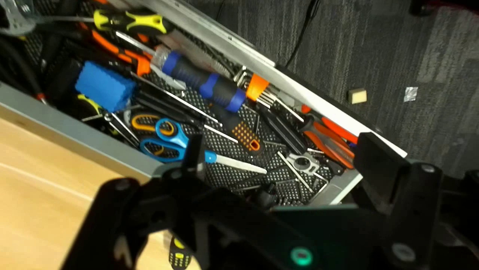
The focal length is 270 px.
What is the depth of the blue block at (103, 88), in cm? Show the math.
Actual size ~ 5.0 cm
Opposite edges: (96, 103), (112, 71)
Size in the image = sqrt((112 - 96)**2 + (103 - 71)**2) = 36 px
Depth = focal length * actual size / size in the image = 270 * 5.0 / 36 = 37.5 cm
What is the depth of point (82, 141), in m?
0.350
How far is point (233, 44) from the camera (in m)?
0.336
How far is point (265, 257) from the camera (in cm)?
6.9
